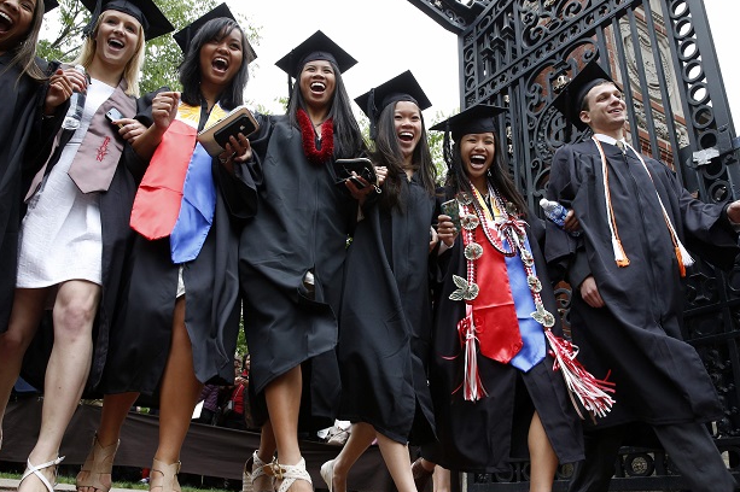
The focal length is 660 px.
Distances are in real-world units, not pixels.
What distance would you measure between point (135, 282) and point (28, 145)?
832 mm

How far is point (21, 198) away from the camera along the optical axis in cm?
308

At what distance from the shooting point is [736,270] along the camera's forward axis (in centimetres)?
402

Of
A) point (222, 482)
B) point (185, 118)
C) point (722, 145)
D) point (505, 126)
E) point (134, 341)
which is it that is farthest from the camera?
point (222, 482)

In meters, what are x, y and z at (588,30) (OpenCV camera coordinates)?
(1.77, -1.75, 5.39)

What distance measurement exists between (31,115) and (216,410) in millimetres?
7178

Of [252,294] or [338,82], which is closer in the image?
[252,294]

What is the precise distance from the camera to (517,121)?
5813 mm

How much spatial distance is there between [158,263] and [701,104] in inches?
141

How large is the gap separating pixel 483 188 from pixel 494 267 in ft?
2.06

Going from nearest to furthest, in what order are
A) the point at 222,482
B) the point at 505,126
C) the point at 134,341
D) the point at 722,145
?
the point at 134,341 → the point at 722,145 → the point at 505,126 → the point at 222,482

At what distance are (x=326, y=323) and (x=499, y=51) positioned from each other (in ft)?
13.9

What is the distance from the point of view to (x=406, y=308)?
11.5 feet

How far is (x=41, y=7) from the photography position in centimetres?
333

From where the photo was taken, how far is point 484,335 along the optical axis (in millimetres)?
3543

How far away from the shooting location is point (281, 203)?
3.22 m

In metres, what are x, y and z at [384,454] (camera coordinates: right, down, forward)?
(0.07, 0.97, 3.06)

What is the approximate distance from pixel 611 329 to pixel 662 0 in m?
2.72

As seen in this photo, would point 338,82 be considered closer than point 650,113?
Yes

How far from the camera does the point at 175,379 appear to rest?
294cm

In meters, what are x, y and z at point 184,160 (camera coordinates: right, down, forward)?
(-0.91, -0.42, 3.28)

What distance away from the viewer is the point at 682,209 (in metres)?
3.95

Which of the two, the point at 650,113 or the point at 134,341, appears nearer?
the point at 134,341
